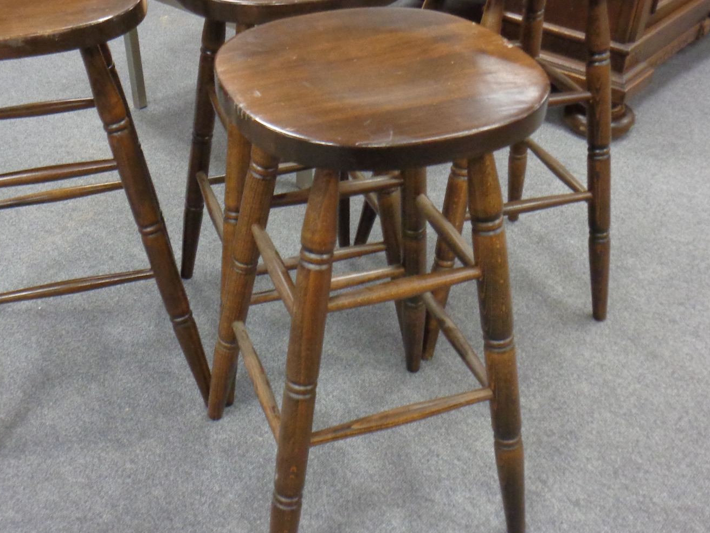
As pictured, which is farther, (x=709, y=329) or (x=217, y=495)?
(x=709, y=329)

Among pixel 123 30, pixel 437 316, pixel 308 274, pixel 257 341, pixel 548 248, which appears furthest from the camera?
pixel 548 248

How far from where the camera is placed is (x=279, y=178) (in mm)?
2029

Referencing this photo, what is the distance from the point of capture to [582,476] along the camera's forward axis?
1.29 metres

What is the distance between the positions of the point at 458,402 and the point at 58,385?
0.82 m

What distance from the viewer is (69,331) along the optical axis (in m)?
1.51

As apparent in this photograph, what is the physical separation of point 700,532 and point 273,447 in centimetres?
71

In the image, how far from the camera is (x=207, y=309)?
5.17ft

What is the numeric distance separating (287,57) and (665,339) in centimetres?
107

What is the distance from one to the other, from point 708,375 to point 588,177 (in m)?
0.46

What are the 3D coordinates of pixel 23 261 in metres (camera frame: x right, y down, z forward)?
(-0.79, -0.01, 1.68)

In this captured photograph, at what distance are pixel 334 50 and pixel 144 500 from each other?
81 centimetres

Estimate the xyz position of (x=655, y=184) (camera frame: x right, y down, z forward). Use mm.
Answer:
(807, -224, 2011)

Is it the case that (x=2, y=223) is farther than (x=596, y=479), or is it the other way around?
(x=2, y=223)

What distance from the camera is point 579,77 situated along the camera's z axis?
2017mm

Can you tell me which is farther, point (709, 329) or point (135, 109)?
point (135, 109)

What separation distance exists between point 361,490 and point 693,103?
1790 millimetres

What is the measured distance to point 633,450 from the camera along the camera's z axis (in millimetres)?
1341

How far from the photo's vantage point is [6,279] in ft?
5.33

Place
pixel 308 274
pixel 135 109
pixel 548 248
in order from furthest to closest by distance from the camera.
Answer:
pixel 135 109, pixel 548 248, pixel 308 274

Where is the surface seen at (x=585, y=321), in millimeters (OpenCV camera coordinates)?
(490, 114, 1595)

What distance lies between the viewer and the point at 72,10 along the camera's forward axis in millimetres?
962

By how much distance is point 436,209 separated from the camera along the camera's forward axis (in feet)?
3.78
